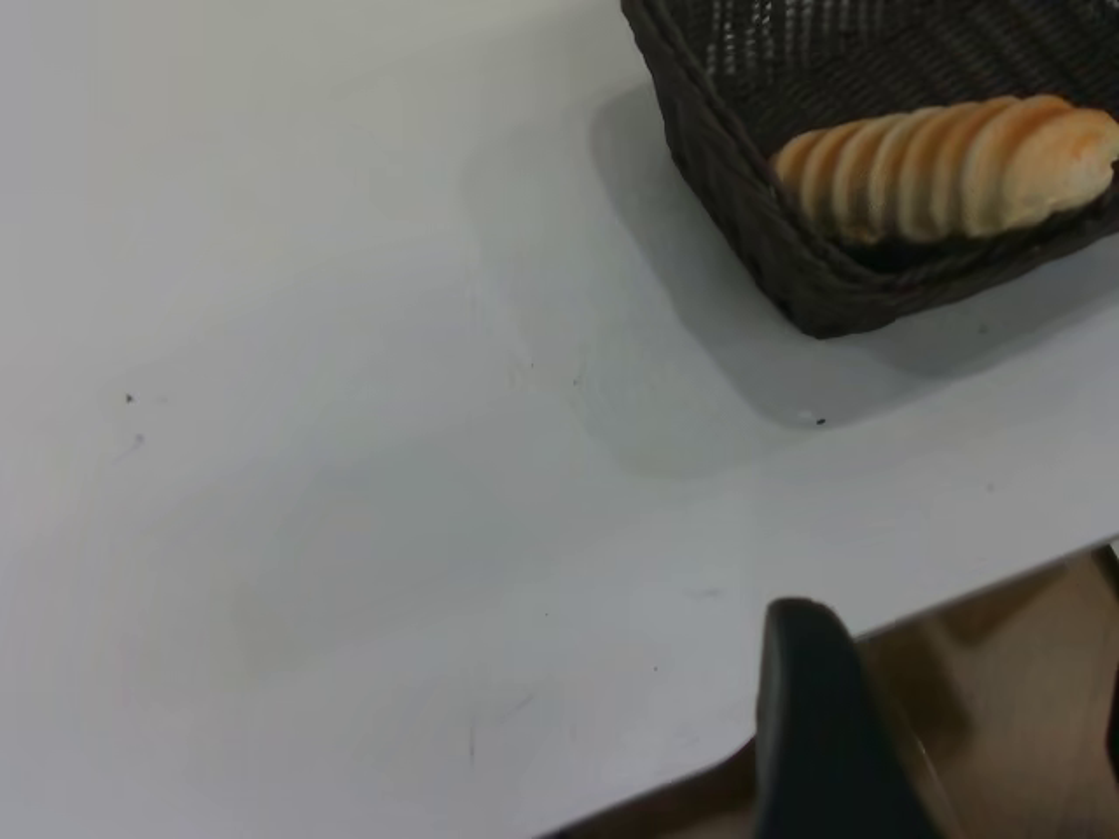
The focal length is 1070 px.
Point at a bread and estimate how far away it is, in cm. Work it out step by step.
Position in the image: (952, 166)
Opposite edges: (939, 107), (959, 237)
Apparent span = √((959 - 939)² + (237 - 107)²) = 132 px
Real span ≈ 4.9 cm
Distance = focal length · real span / apparent span = 1070 · 4.9 / 132 = 39.7 cm
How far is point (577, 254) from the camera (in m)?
0.490
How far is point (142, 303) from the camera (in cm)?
48.1
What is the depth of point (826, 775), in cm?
9.0
